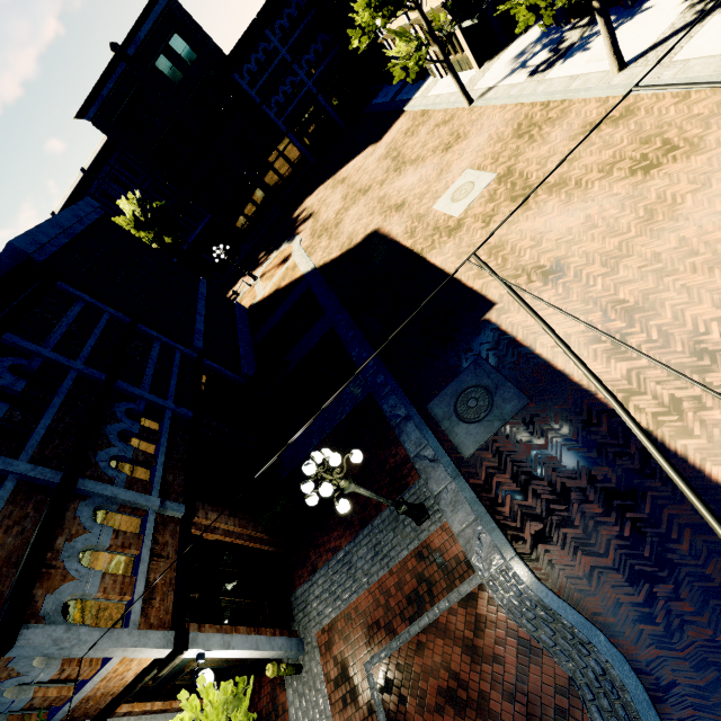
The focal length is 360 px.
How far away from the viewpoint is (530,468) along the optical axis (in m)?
7.58

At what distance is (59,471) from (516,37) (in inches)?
993

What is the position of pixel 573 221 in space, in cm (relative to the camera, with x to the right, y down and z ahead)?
(592, -386, 999)

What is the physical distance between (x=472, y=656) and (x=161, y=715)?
7.58m

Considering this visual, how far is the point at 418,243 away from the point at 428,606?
40.5 ft

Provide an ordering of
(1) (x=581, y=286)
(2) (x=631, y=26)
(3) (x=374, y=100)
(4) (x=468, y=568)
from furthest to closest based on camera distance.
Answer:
(3) (x=374, y=100) → (2) (x=631, y=26) → (1) (x=581, y=286) → (4) (x=468, y=568)

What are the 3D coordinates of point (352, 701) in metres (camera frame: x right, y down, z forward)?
(-0.18, 7.16, 7.58)

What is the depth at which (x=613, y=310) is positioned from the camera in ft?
26.3

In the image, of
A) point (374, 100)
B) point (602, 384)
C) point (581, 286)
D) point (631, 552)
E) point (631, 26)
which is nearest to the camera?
point (602, 384)

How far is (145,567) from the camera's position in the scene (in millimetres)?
7738

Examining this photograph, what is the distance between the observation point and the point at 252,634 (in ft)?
27.6

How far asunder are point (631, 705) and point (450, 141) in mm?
19766

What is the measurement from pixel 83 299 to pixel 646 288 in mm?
17024

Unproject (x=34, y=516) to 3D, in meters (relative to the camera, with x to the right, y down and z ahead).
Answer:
(-6.37, 3.05, 7.04)

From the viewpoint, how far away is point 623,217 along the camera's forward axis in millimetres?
9000

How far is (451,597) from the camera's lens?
7242mm

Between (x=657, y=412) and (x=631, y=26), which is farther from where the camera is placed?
(x=631, y=26)

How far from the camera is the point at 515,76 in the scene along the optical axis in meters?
15.9

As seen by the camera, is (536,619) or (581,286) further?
(581,286)

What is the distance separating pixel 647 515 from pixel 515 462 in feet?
7.71

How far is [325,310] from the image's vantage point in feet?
56.4

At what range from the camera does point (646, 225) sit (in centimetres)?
850

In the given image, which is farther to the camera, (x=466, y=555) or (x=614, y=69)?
(x=614, y=69)
